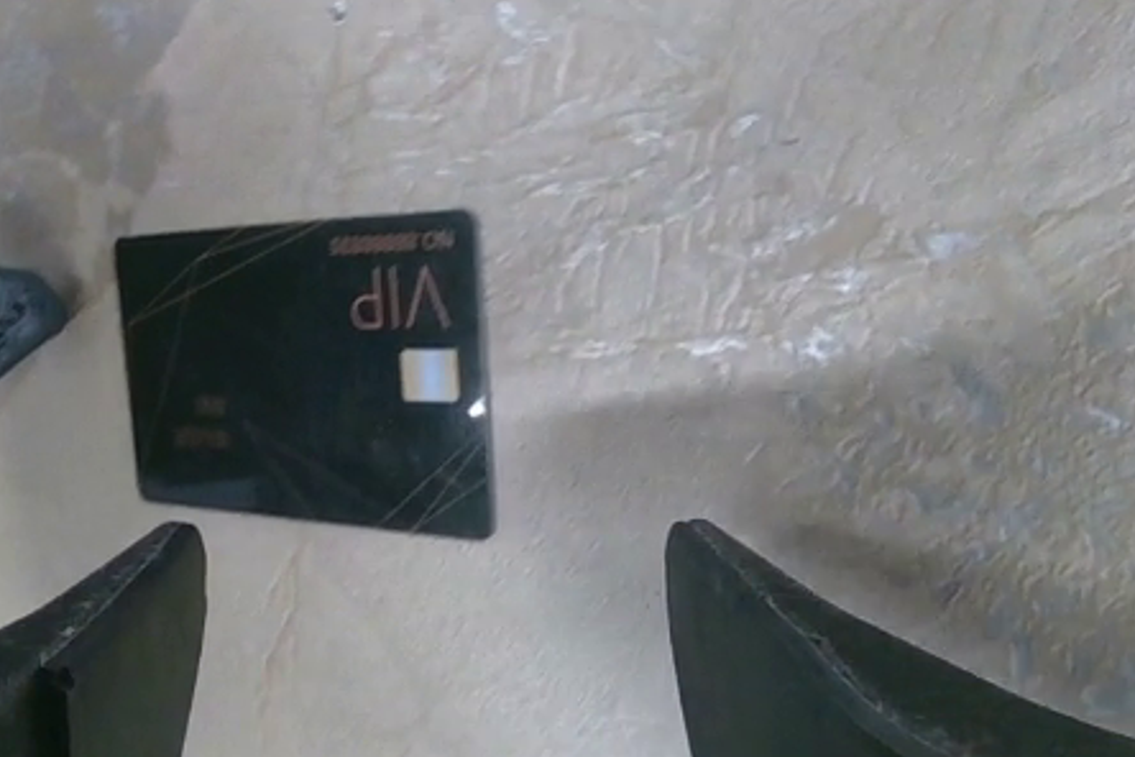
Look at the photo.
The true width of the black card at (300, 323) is 5 centimeters.
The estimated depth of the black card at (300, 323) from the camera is 20 centimeters.
